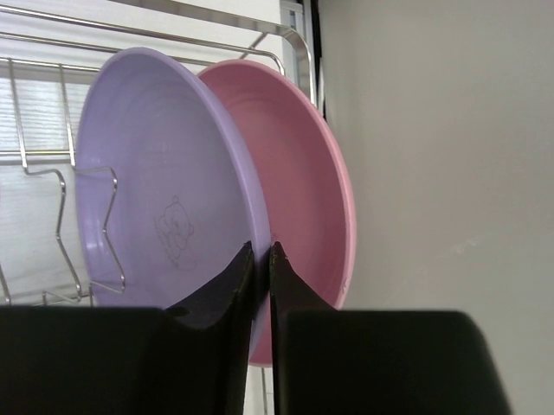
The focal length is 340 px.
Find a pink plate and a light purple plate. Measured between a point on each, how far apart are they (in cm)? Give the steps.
Pink plate: pixel (293, 147), depth ≈ 19.3 cm
Light purple plate: pixel (189, 203), depth ≈ 18.3 cm
Gap in the image plane ≈ 6.5 cm
Depth gap = 19.3 - 18.3 = 1.0 cm
Distance = sqrt(gap in the image plane^2 + depth gap^2) = sqrt(6.5^2 + 1.0^2) = 6.6 cm
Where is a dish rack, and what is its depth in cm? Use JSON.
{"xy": [53, 162], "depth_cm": 25.8}
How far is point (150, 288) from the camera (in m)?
0.216
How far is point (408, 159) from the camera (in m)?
0.371
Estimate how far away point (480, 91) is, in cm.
30.2
